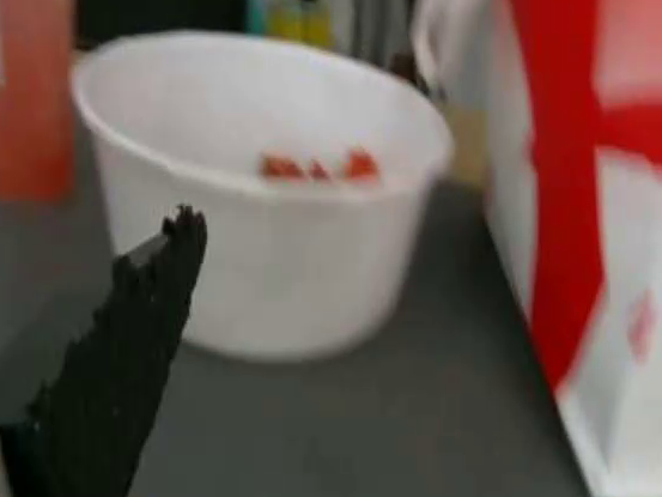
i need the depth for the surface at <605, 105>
~0.236 m
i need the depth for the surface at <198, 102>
~0.456 m
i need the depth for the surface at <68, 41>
~0.421 m
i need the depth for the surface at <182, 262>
~0.118 m
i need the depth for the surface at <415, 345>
~0.370 m
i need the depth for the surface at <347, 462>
~0.295 m
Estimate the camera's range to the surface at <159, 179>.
~0.291 m
